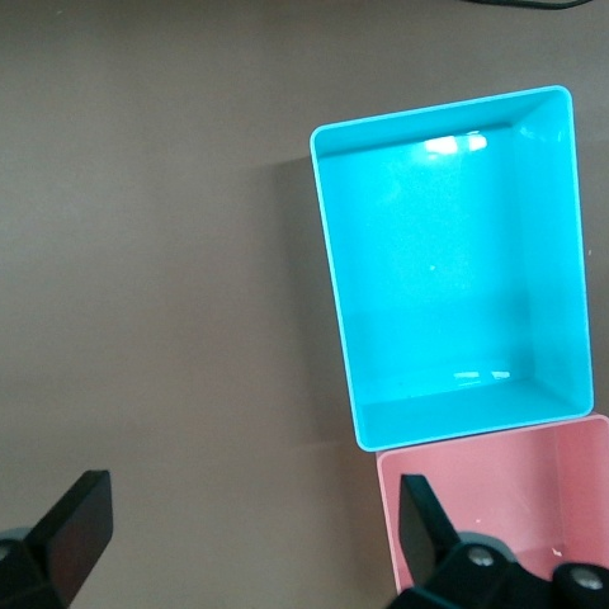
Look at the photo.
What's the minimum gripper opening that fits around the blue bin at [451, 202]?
25.3 cm.
